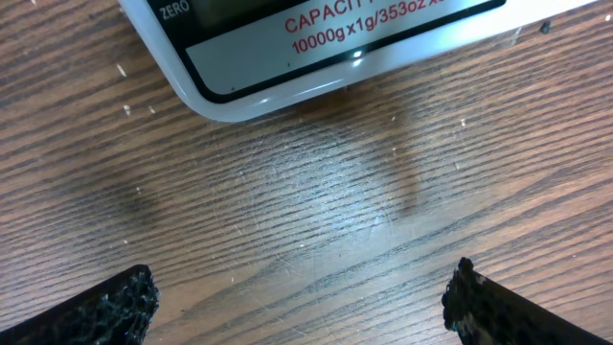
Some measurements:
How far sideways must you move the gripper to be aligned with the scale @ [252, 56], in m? For the scale @ [252, 56]: 0.011m left.
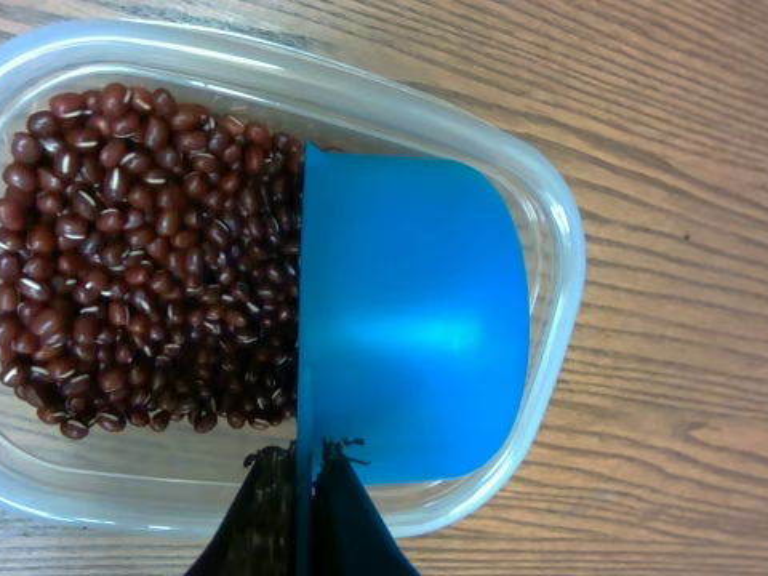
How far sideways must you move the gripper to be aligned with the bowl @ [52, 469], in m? For the bowl @ [52, 469]: 0.064m left.
